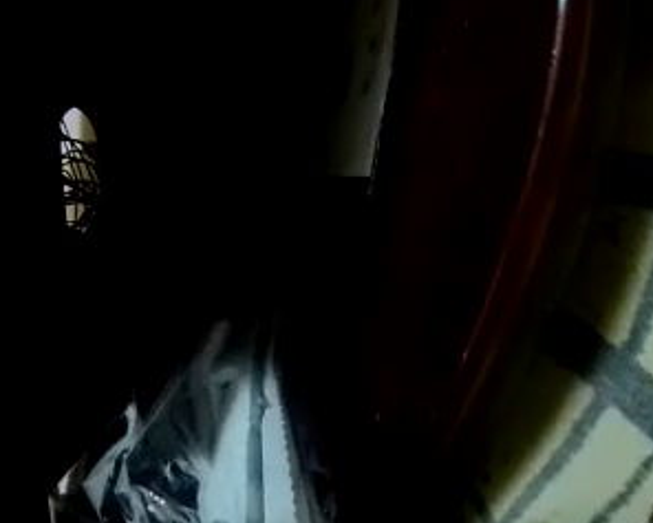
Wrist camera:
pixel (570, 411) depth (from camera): 6 in
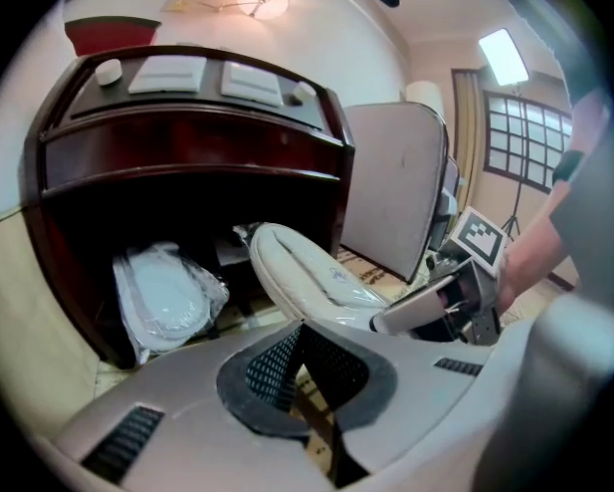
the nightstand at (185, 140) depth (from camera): 5 in
